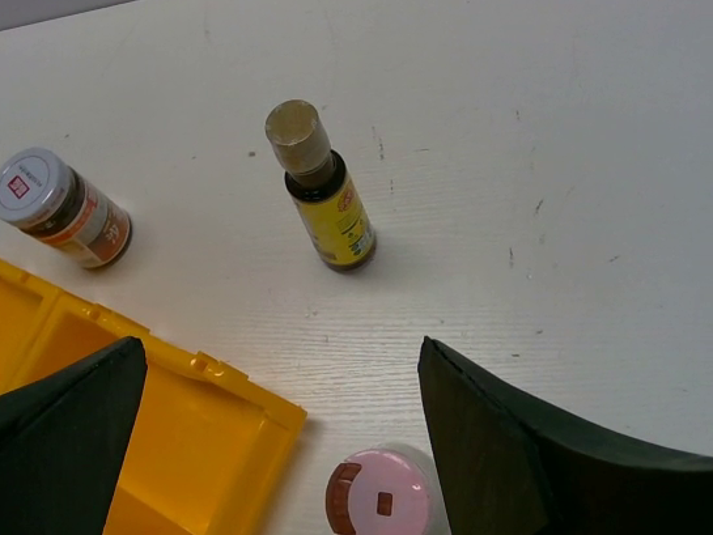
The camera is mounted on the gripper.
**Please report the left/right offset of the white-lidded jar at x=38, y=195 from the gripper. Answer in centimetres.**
Maybe 18.3 centimetres to the left.

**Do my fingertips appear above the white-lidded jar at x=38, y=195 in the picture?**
No.

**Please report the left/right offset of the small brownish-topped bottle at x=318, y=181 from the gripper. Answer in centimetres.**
Maybe 1.4 centimetres to the right.

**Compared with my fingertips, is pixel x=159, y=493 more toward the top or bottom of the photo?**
Pixel x=159, y=493 is nearer the bottom of the photo than the fingertips.

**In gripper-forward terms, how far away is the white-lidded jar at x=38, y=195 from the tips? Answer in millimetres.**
I'd say 201 millimetres.

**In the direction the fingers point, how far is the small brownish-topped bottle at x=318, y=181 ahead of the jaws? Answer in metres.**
Approx. 0.144 metres.

